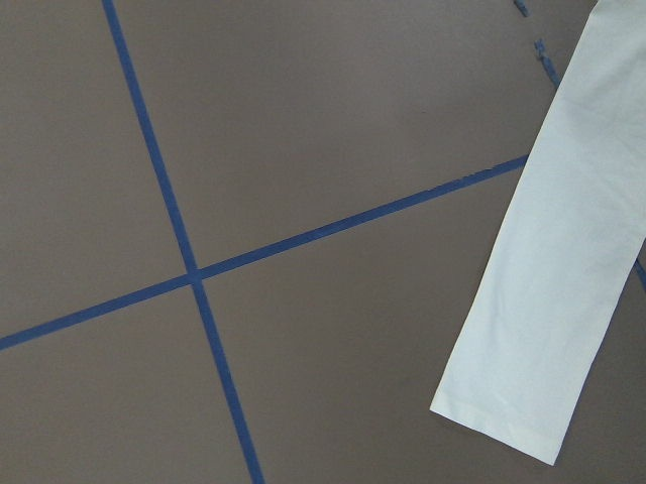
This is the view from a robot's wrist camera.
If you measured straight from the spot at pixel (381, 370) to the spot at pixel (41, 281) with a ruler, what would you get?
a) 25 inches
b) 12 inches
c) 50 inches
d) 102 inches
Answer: b) 12 inches
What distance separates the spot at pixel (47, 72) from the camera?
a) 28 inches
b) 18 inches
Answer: b) 18 inches
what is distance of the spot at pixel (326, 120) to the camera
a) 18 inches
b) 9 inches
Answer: a) 18 inches
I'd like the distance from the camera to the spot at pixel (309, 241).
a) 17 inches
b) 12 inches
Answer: a) 17 inches
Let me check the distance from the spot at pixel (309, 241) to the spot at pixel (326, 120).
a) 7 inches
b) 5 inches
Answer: b) 5 inches
